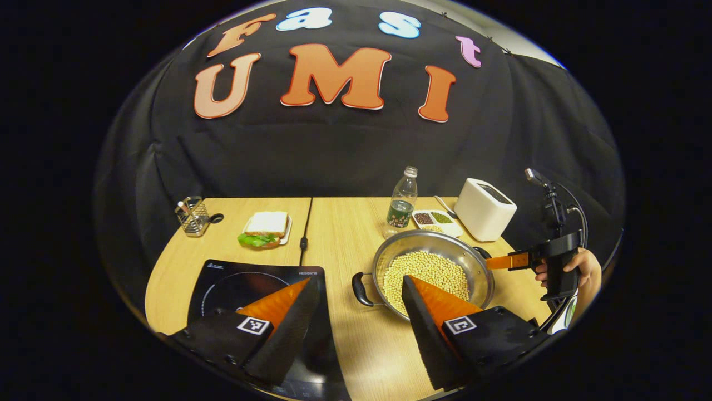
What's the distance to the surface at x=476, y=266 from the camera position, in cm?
29.0
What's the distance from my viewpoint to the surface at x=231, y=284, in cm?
22.1
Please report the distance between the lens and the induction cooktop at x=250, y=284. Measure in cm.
23.6
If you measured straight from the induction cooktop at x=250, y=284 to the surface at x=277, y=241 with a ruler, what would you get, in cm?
15.3
